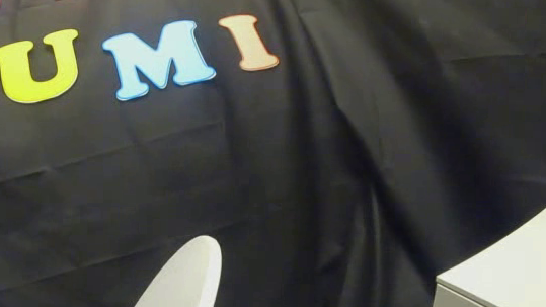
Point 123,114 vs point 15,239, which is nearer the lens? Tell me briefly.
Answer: Closer: point 15,239
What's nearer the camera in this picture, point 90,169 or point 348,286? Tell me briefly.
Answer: Point 90,169, it seems.
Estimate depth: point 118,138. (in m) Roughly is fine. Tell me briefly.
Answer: 1.02 m or so.
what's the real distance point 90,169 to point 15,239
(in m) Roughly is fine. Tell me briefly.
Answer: About 0.37 m.
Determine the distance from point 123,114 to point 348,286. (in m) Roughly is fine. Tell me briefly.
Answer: Close to 1.07 m.
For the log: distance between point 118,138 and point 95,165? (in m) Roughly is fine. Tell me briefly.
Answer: Somewhere around 0.13 m.
